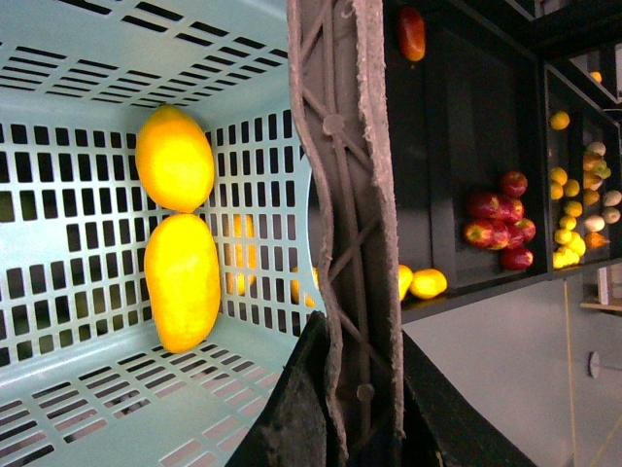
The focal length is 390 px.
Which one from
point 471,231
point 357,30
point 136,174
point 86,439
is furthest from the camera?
point 471,231

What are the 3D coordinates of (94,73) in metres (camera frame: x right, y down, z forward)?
(-0.132, -0.100, 0.235)

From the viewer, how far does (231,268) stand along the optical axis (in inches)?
13.11

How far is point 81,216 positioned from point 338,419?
294mm

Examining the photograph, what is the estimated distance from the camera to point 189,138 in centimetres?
29.6

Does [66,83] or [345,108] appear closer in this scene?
[345,108]

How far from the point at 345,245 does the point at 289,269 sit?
21.9cm

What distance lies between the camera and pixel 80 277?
0.301 metres

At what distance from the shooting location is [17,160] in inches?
10.42

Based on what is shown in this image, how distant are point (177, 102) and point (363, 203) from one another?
0.276 m

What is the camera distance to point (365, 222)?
0.073m

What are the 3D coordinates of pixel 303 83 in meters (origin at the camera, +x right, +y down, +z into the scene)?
(-0.001, -0.030, 0.075)

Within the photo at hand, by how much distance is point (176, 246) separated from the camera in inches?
11.69

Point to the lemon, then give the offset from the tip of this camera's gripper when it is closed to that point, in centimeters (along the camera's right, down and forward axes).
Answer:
(173,159), offset (-11.0, -7.6, 18.2)

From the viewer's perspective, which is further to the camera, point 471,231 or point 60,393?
point 471,231

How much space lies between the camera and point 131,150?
0.302 metres

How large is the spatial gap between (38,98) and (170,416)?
0.227 meters

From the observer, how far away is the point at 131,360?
0.300 metres
